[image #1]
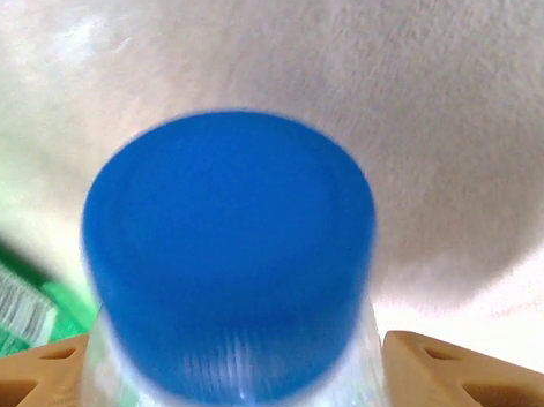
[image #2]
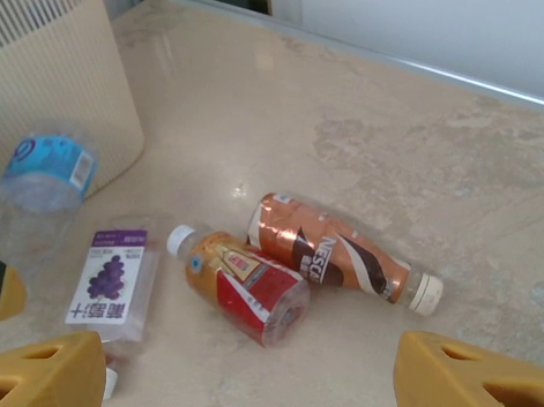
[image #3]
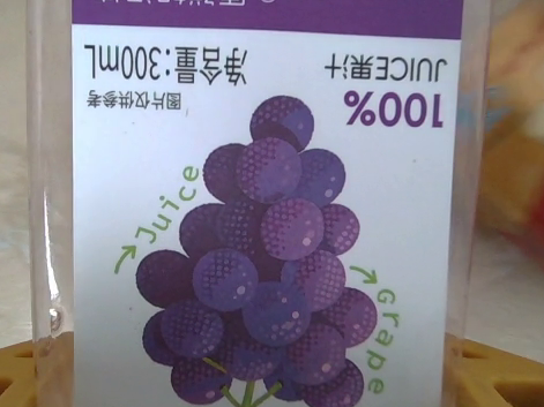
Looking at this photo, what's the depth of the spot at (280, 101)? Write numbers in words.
six centimetres
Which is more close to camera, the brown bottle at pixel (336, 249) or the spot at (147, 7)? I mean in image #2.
the brown bottle at pixel (336, 249)
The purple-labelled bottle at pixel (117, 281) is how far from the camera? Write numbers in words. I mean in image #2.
thirty-eight centimetres
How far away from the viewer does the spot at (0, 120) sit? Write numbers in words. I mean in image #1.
nine centimetres
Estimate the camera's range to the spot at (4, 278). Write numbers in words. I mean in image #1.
twelve centimetres
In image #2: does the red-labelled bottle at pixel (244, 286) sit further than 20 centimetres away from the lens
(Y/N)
Y
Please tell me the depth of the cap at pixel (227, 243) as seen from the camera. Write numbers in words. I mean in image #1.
six centimetres
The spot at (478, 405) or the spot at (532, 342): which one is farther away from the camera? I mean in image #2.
the spot at (532, 342)
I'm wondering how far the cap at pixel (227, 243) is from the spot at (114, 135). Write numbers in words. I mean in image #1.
three centimetres
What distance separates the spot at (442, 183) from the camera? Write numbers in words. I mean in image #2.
forty-seven centimetres
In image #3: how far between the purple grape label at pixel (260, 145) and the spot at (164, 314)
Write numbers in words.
three centimetres
